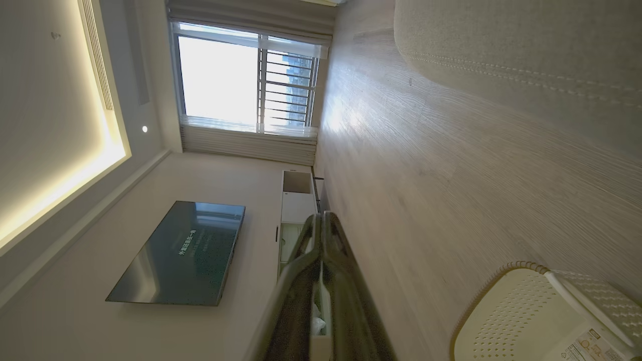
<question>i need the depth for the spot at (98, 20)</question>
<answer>~246 centimeters.</answer>
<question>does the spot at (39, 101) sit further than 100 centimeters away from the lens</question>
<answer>Yes.</answer>
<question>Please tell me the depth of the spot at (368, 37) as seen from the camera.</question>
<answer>~164 centimeters.</answer>
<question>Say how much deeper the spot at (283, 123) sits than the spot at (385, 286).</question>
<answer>~269 centimeters.</answer>
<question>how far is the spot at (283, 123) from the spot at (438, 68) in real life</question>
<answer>~363 centimeters.</answer>
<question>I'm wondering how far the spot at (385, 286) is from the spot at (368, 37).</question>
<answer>~152 centimeters.</answer>
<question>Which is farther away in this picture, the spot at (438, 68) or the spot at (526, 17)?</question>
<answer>The spot at (438, 68).</answer>
